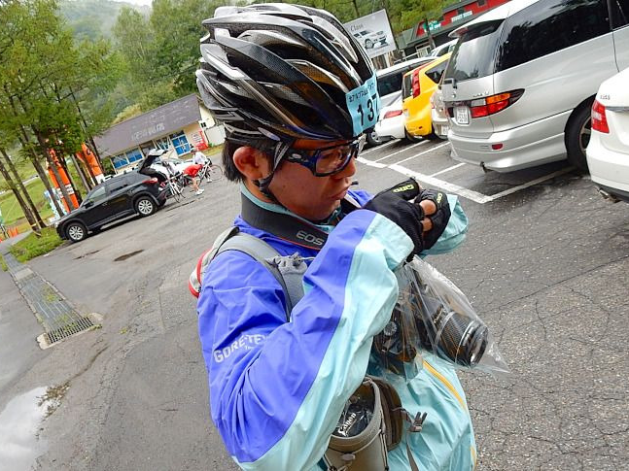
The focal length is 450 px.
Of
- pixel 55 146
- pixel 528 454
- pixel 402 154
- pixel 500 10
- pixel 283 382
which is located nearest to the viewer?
pixel 283 382

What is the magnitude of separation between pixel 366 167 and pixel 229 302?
9.32 metres

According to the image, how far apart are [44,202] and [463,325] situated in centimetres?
4613

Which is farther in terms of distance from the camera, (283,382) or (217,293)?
(217,293)

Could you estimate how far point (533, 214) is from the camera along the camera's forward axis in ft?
15.8

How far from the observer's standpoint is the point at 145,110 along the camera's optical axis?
6088 centimetres

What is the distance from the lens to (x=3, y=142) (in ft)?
57.2

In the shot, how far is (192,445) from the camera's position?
10.9ft

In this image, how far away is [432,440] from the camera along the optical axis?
1215mm

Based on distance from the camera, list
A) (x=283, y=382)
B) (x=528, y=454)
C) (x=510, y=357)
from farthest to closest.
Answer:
(x=510, y=357), (x=528, y=454), (x=283, y=382)

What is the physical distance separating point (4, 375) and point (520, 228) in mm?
6627

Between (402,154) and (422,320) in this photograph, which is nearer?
(422,320)

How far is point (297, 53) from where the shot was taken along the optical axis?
3.65 feet

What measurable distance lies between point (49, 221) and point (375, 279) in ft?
92.3

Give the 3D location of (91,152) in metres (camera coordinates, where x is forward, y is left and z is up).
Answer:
(32.50, 16.06, 5.96)

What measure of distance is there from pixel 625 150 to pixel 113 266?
31.5 ft

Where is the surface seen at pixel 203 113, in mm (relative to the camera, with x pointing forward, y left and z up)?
(47109, 11563, 12772)

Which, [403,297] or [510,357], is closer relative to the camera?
[403,297]

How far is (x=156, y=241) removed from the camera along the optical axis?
35.9 ft

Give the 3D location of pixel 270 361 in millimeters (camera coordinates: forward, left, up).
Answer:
(838, 81, -234)

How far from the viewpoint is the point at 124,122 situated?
47060 millimetres

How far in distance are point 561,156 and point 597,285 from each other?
8.05ft

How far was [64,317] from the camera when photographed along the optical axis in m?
7.54
